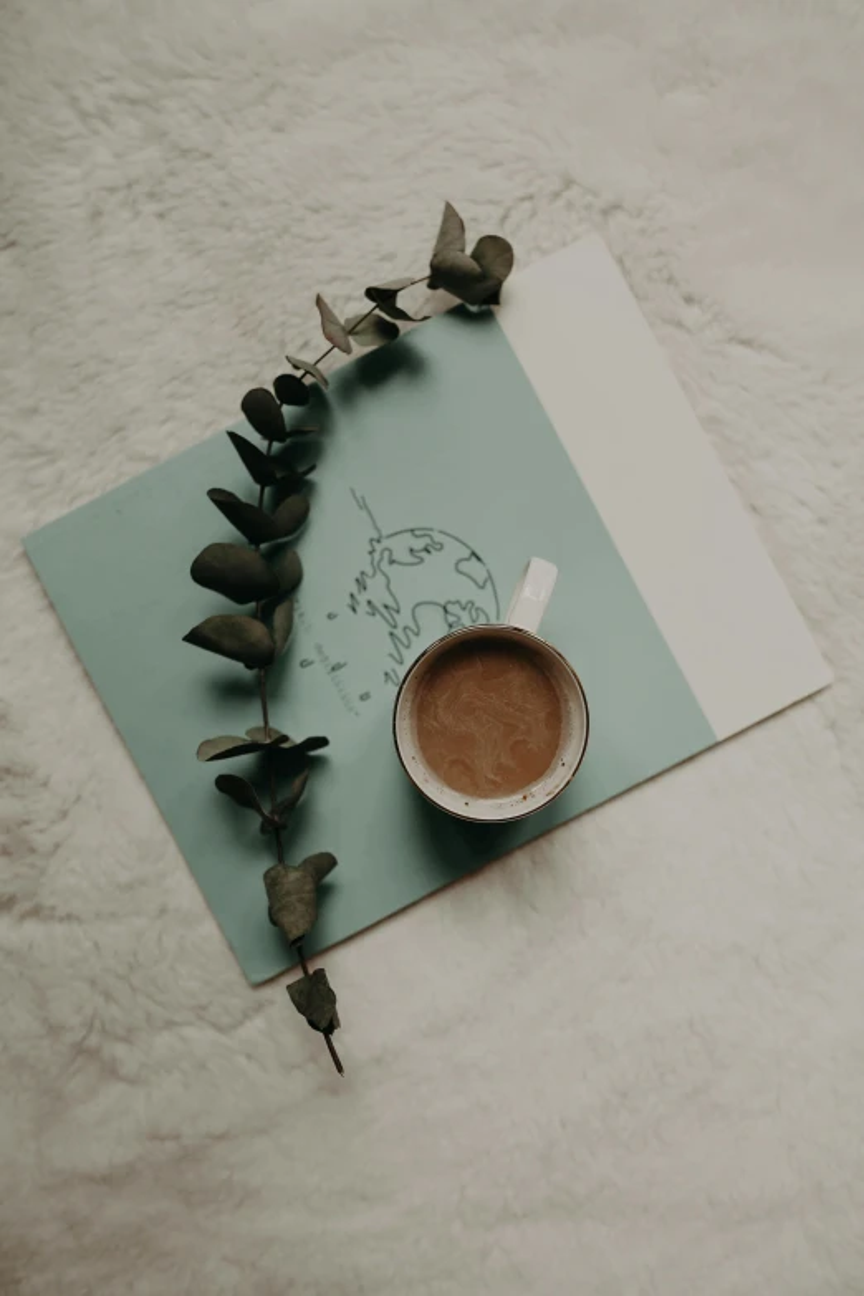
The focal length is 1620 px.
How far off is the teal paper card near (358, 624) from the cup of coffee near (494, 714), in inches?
~3.1 in
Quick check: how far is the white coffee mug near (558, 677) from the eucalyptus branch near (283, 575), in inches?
~5.2 in
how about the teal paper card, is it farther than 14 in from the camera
yes
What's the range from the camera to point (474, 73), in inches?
~29.9 in
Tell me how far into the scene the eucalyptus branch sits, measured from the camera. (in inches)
~29.0 in
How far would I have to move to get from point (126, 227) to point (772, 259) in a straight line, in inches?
~11.9 in
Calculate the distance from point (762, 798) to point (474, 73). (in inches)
~14.4 in
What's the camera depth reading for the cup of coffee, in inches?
~28.5 in
